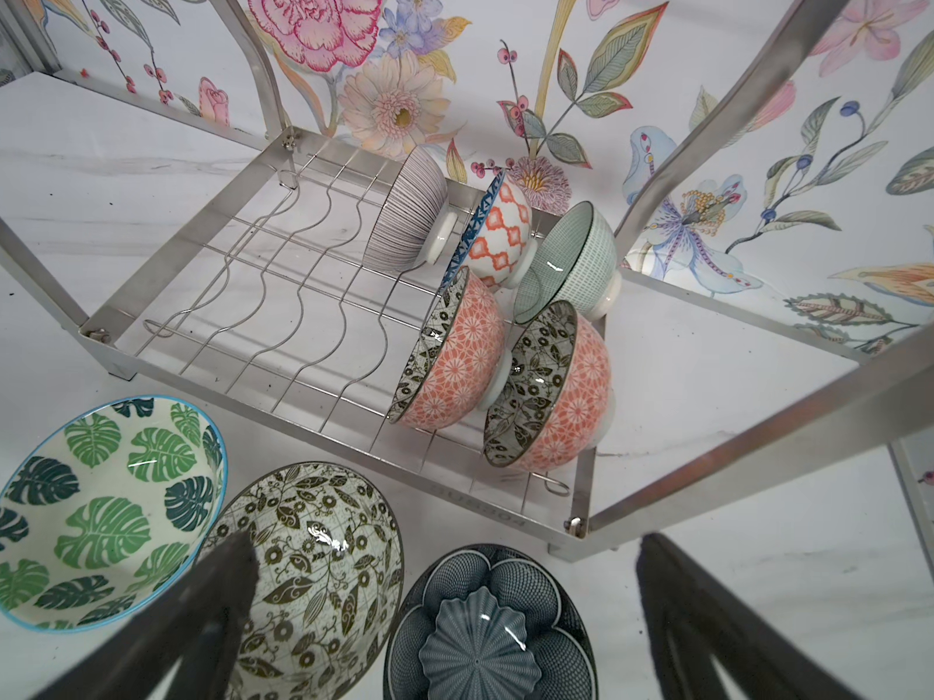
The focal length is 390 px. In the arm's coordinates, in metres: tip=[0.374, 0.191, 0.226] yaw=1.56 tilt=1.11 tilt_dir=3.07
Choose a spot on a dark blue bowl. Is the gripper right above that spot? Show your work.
Dark blue bowl: pixel (485, 630)
Going straight down, the gripper lands at: (404, 602)
Gap right in the picture ≈ 0.054 m
Gap up in the picture ≈ -0.012 m
Picture right, in the arm's axes = (cos(yaw), sin(yaw)) = (cos(1.56), sin(1.56)) = (0.011, 1.000)
Picture up, in the arm's axes = (-sin(yaw), cos(yaw)) = (-1.000, 0.011)
Move = gap right * picture right + gap up * picture up = 0.054 * (0.011, 1.000) + (-0.012) * (-1.000, 0.011) = (0.013, 0.054) m
Target = tip + move = (0.374, 0.191) + (0.013, 0.054) = (0.387, 0.245) m
Length of the move = sqrt(0.013^2 + 0.054^2) = 0.056 m
Lined up (within 0.02 m)? 0.056 >= 0.02, so no
